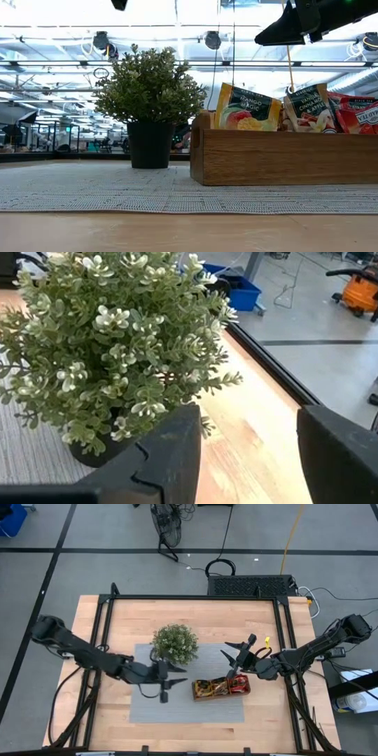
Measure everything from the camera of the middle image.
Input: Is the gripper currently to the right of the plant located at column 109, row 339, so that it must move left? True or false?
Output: true
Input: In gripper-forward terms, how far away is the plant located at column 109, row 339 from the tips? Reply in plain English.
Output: Along the gripper's pointing direction, the plant located at column 109, row 339 lies ahead of the fingertips by 0.123 m.
